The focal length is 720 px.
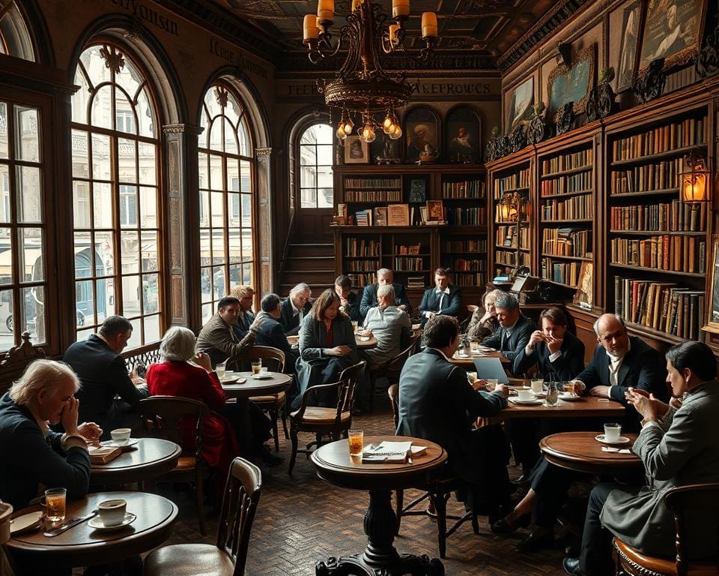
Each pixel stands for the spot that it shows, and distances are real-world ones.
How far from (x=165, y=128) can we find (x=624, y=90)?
5.21 m

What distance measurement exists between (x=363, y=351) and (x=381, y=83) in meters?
3.10

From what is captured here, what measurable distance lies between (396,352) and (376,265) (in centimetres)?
389

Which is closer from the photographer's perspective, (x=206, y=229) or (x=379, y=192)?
(x=206, y=229)

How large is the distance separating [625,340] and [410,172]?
7742 mm

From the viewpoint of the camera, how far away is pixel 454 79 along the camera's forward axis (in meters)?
12.1

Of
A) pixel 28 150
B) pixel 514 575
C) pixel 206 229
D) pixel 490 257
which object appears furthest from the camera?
pixel 490 257

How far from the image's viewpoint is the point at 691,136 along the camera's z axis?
5.46 meters

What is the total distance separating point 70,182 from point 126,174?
1619mm

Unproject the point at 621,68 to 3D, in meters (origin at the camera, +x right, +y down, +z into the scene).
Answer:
(2.62, -2.20, 7.20)

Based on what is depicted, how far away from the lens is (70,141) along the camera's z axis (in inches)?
253

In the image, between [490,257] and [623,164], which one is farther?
[490,257]

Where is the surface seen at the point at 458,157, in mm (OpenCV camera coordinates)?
(1675, -2206, 12117)

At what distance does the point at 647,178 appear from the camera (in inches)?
247

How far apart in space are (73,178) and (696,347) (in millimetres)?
5696

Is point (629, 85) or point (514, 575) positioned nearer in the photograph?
point (514, 575)

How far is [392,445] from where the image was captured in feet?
12.6

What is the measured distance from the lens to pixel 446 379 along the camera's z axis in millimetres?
4133

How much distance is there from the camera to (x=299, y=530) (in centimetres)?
475

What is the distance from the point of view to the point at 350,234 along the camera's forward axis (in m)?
11.9

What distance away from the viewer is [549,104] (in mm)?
9391

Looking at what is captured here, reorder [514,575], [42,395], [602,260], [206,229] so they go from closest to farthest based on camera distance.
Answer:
[42,395]
[514,575]
[602,260]
[206,229]

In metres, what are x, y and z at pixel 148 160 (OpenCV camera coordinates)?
(-2.50, -1.50, 8.51)
